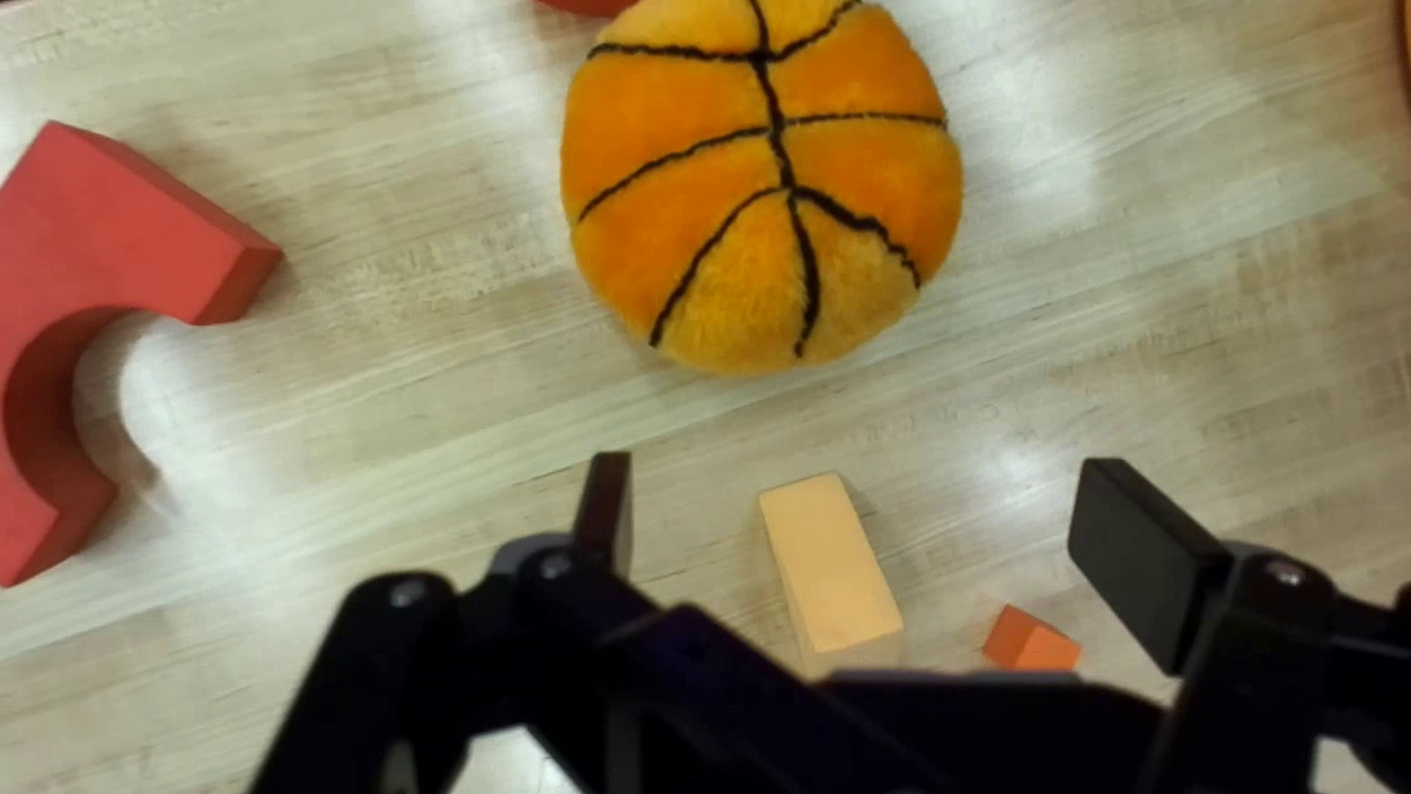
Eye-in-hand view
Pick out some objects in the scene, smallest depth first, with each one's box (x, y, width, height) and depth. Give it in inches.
1. plush basketball: [561, 0, 400, 374]; 9.0 in
2. red arch block: [0, 122, 282, 465]; 10.7 in
3. orange rectangular block: [760, 473, 144, 204]; 12.2 in
4. small orange cube: [983, 604, 100, 66]; 13.8 in

